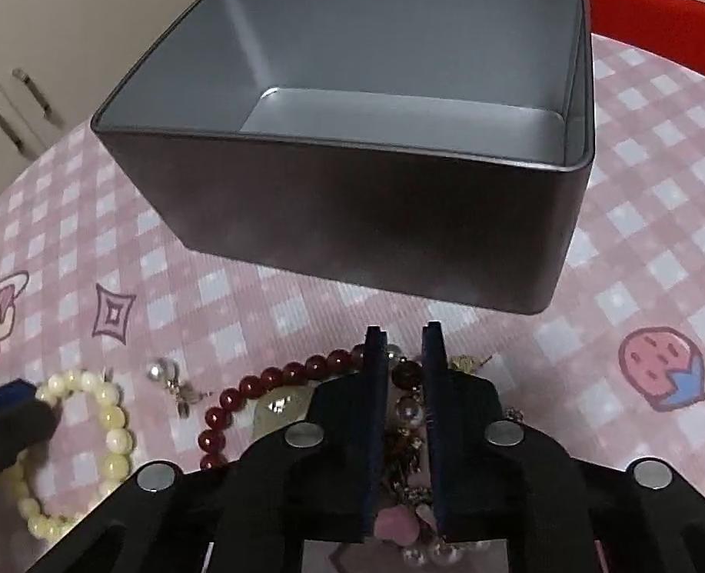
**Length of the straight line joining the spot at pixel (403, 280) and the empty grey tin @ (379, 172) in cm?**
Roughly 5.2 cm

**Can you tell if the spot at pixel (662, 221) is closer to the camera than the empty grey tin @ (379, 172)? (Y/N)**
N

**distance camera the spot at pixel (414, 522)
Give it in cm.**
Roughly 11.2 cm

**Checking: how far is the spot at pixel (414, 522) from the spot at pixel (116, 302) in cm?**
Roughly 14.4 cm

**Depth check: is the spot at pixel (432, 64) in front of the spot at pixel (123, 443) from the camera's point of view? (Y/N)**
N

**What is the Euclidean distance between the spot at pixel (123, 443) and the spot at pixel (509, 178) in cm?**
Roughly 15.3 cm

